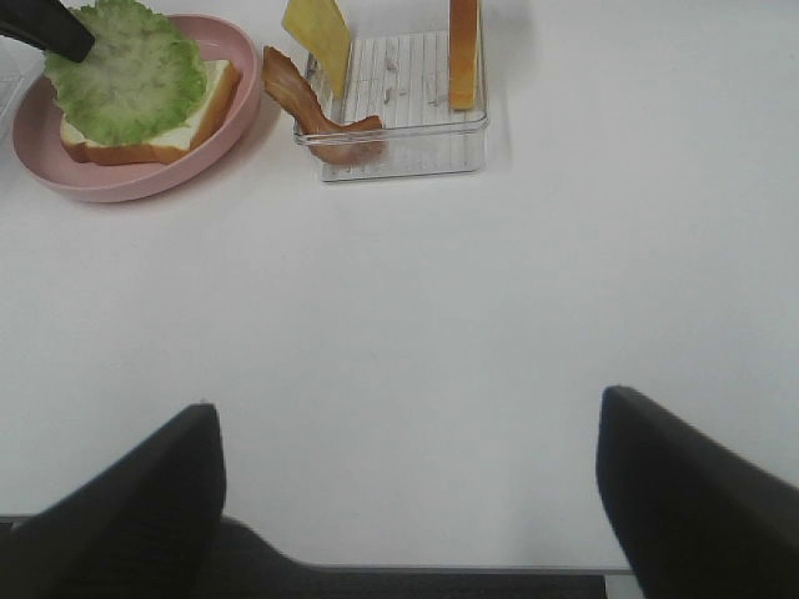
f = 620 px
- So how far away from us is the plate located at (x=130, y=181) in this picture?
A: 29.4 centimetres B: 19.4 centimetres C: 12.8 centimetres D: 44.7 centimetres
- D
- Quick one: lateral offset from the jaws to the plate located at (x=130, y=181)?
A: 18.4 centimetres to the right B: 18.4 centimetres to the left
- B
